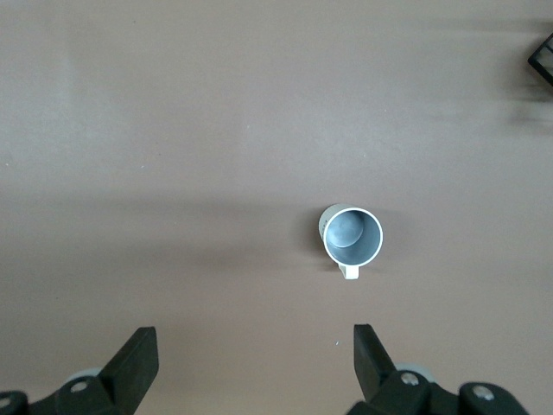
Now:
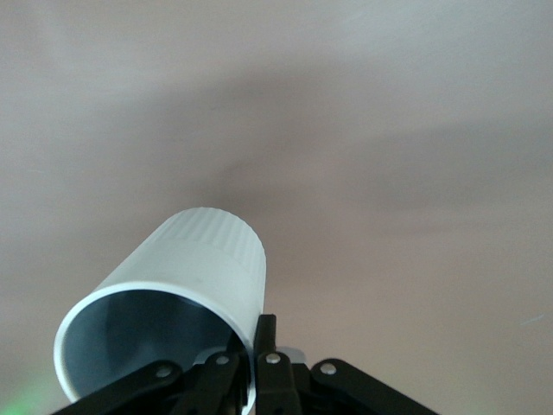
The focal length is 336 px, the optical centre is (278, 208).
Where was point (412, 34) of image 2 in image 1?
[275, 142]
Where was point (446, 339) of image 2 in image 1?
[278, 356]
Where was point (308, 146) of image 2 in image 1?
[207, 191]
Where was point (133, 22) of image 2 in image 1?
[120, 91]
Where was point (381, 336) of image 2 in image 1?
[232, 348]
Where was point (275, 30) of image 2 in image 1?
[202, 120]
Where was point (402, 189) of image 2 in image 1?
[260, 231]
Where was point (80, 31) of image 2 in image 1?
[83, 86]
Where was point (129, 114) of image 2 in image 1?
[95, 142]
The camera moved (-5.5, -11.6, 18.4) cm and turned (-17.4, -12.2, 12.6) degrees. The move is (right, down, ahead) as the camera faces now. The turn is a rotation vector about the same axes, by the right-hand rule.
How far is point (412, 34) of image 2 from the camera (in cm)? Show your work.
Same point in image 1: (275, 142)
Lens distortion: small
Corrected for the turn = (275, 142) rotated by (17.4, 12.2, -12.6) degrees = (323, 18)
Parallax in x = 323 − 412 = -89 px
Pixels from centre = 323 − 278 = 45 px
Depth = (focal length × move right − pixels from centre × move ahead) ÷ parallax = (336 × (-5.5) − 45 × 18.4) ÷ (-89) = (-1848 − 828) ÷ (-89) = -2676 ÷ (-89) = 30.1 cm
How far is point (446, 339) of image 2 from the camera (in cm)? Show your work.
Same point in image 1: (278, 356)
Lens distortion: small
Corrected for the turn = (278, 356) rotated by (17.4, 12.2, -12.6) degrees = (368, 238)
Parallax in y = 238 − 339 = -101 px
Pixels from centre = 238 − 208 = 30 px
Depth = (focal length × move down − pixels from centre × move ahead) ÷ parallax = (336 × (-11.6) − 30 × 18.4) ÷ (-101) = (-3897.6 − 552) ÷ (-101) = -4449.6 ÷ (-101) = 44.1 cm
